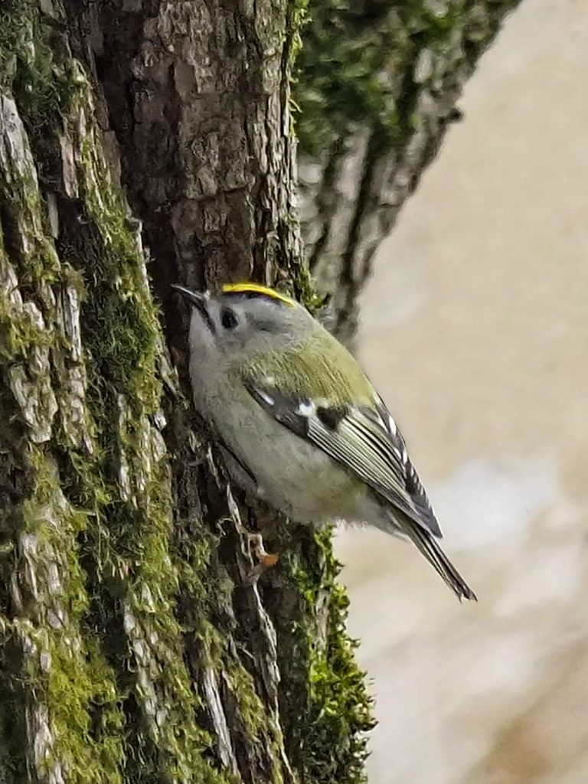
To grasp the small bird at (304, 419), the gripper must open about 3.3 cm.
At full length, the small bird at (304, 419) measures close to 8.4 cm.
The range from the camera to the small bird at (304, 419) is 32.4 cm.
